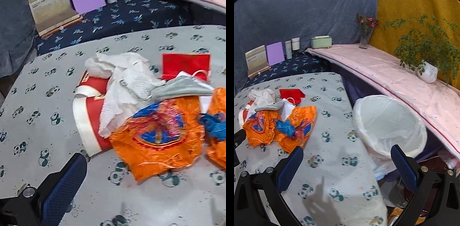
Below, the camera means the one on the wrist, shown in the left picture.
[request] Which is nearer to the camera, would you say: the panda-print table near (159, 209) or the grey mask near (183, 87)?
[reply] the panda-print table
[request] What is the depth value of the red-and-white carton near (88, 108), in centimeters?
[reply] 26.7 cm
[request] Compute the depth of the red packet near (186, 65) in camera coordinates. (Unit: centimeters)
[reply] 31.0 cm
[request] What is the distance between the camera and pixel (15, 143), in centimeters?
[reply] 33.1 cm
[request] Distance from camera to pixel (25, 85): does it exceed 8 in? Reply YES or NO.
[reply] YES
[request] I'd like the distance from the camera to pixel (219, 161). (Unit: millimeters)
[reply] 194 mm
